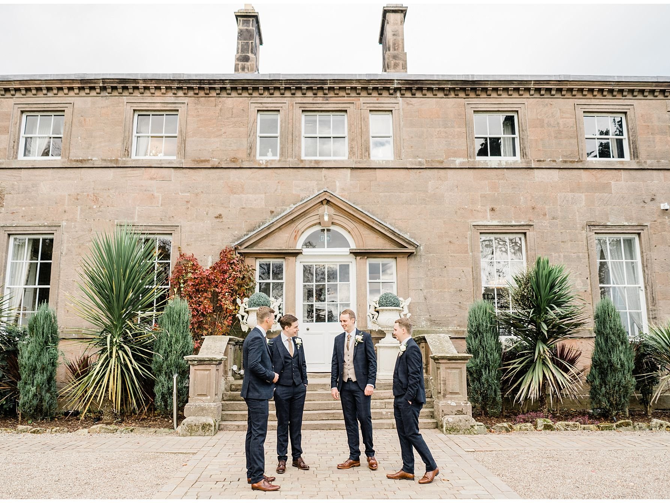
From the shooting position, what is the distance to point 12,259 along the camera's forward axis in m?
11.1

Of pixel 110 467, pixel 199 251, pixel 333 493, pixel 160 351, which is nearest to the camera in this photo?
pixel 333 493

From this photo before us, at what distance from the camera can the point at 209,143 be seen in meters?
11.5

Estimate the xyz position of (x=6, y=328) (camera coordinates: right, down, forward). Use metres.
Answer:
(-6.35, 1.48, 9.73)

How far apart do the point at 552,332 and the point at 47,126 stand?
1174cm

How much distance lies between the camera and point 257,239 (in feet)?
35.6

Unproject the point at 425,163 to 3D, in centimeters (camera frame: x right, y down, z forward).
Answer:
(204, -199, 1153)

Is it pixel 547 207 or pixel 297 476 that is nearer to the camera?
pixel 297 476

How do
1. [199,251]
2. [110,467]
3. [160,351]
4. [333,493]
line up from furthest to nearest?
[199,251] → [160,351] → [110,467] → [333,493]

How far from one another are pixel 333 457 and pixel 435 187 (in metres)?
6.86

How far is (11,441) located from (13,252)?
201 inches

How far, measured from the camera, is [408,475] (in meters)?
5.32

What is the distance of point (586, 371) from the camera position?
35.3 ft

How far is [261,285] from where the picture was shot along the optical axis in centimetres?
1099

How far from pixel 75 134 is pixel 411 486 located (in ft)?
34.4

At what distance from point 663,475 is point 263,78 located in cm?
1021

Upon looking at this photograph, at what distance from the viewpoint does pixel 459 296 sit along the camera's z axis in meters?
10.9

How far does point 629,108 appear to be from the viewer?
11.9 metres

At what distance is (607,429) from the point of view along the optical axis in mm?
8590

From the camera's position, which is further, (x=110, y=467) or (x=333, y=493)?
(x=110, y=467)

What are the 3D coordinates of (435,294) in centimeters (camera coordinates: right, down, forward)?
(215, 91, 1090)

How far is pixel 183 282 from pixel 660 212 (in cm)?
1054

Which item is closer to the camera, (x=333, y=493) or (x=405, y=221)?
(x=333, y=493)
